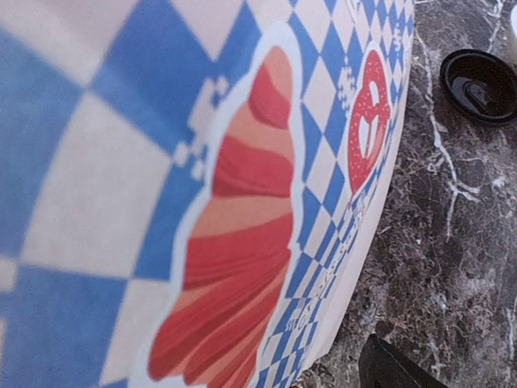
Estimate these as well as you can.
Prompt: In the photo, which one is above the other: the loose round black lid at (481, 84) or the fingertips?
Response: The loose round black lid at (481, 84).

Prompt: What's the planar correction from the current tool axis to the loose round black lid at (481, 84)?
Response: Right by 9.6 in / up by 4.1 in.

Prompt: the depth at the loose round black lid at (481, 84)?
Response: 8.4 in.

